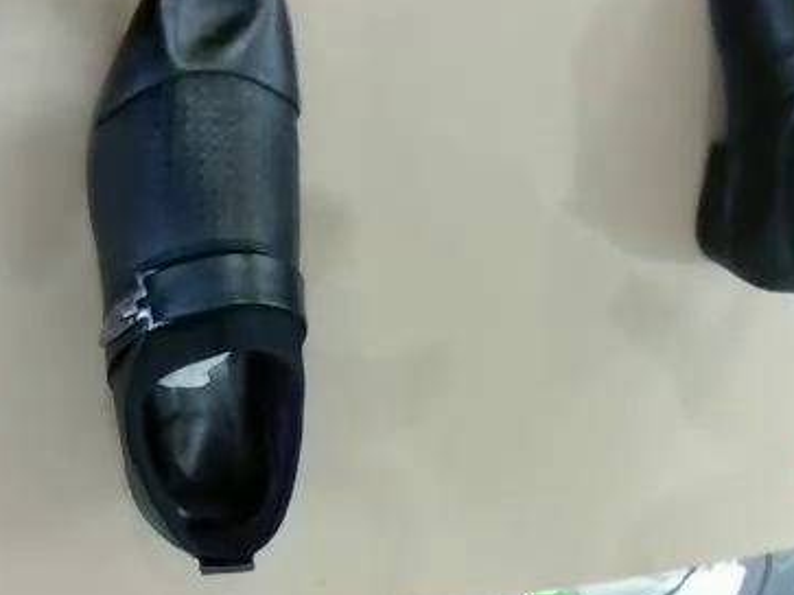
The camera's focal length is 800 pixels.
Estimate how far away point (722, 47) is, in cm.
38.1
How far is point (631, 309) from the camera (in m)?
0.451
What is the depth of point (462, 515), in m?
0.481
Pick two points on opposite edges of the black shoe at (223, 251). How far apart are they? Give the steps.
Physical size ≈ 8.3 cm
Edges: (99, 255), (295, 249)
Size in pixels = √((295 - 99)² + (255 - 249)²) = 196 px
